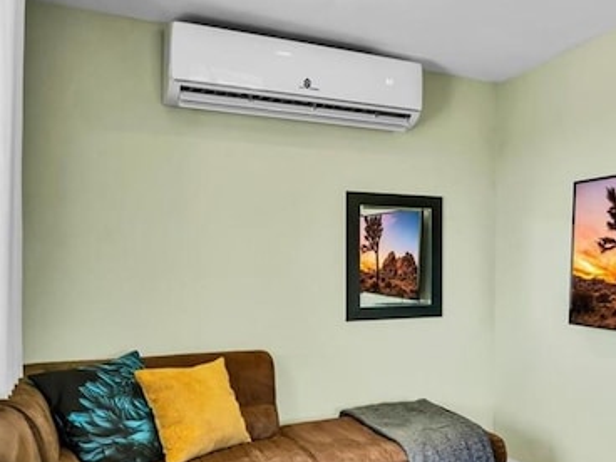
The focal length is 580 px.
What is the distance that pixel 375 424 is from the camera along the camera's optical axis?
3011 millimetres

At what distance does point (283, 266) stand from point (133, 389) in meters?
1.04

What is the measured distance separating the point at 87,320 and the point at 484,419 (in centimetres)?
250

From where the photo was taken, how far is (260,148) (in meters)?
3.39

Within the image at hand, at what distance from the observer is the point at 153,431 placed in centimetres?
269

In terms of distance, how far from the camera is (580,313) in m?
2.95

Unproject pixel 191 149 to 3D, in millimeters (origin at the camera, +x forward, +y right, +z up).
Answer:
(3273, -610, 434)

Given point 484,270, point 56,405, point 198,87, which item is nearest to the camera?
point 56,405

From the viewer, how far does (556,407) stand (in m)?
3.21

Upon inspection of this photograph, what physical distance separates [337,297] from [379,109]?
1126 mm

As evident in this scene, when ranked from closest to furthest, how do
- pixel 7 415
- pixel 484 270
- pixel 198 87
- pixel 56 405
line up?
pixel 7 415 < pixel 56 405 < pixel 198 87 < pixel 484 270

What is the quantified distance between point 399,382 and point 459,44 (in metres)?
2.05

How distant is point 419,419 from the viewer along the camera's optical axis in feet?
9.94

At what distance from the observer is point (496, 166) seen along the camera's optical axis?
3862 mm

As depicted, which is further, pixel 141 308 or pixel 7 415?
pixel 141 308

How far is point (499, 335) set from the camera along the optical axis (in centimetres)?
377

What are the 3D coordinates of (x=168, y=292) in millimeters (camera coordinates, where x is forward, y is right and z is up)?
(3206, -723, -326)

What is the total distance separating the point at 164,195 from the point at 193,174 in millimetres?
184

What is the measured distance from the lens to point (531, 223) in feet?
11.5

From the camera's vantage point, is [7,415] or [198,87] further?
[198,87]

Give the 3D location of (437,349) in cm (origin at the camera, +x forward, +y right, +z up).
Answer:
(368, 84, -77)

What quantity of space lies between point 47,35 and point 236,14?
3.04ft
